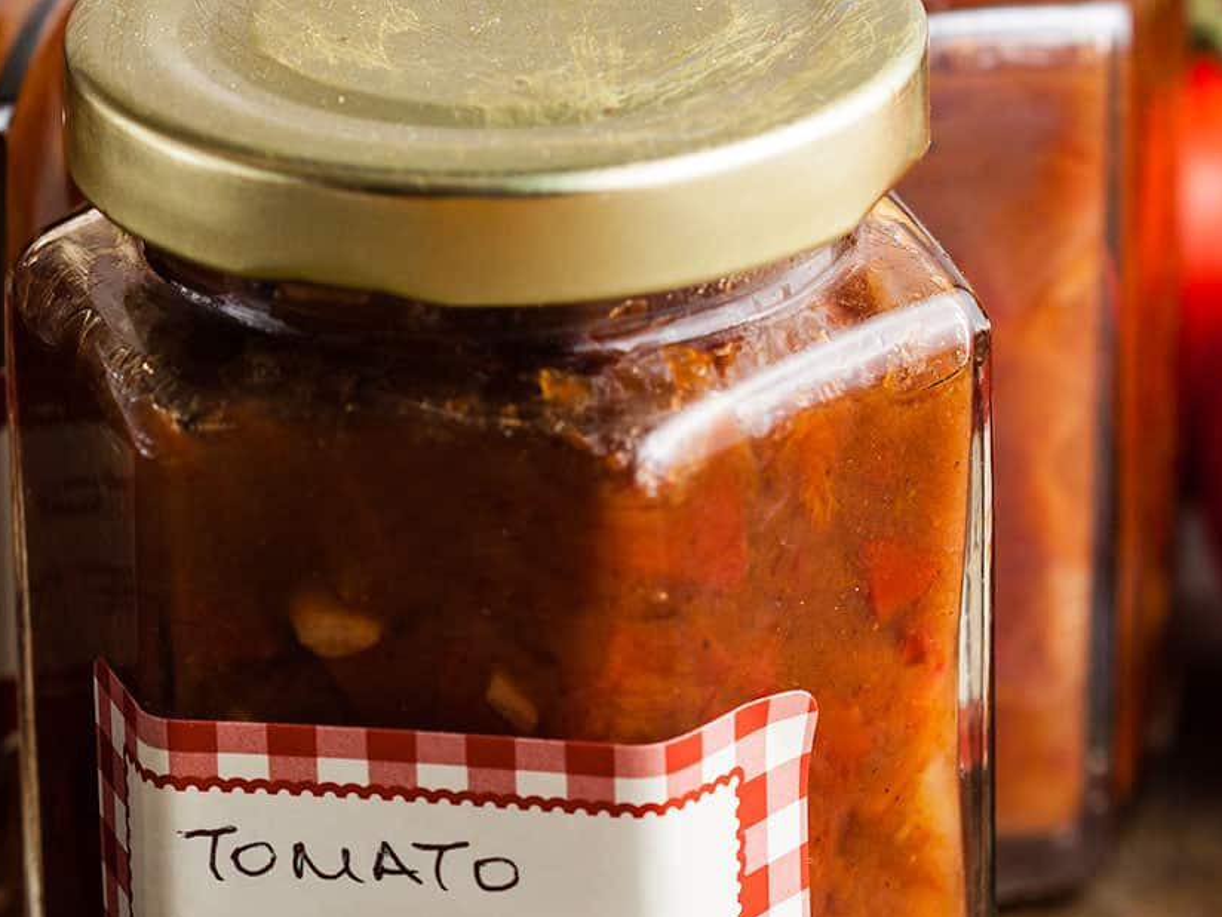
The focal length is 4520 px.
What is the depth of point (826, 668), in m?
0.332
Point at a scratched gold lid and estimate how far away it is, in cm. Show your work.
Location: (494, 91)
Opposite edges: (73, 97), (921, 83)
Span in pixels = √((921 - 73)² + (97 - 83)²) = 848 px
Actual span ≈ 6.0 cm
Depth = focal length × actual span / span in pixels = 4520 × 6.0 / 848 = 32.0 cm
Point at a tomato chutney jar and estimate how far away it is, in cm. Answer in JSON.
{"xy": [504, 626], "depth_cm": 31.9}
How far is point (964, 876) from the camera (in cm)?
35.2
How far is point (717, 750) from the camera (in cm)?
32.4
